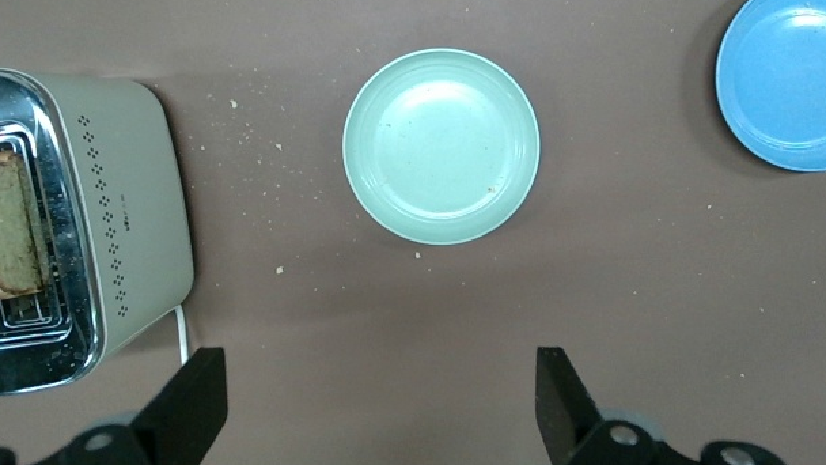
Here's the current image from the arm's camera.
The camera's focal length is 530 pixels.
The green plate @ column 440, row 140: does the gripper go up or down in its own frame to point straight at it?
Up.

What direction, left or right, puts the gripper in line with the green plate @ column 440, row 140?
Right.

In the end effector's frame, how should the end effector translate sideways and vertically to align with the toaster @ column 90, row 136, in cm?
Left by 24.8 centimetres, up by 5.8 centimetres.

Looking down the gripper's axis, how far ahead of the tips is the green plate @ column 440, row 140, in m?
0.384 metres.

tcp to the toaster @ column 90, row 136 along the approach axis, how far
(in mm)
256 millimetres.

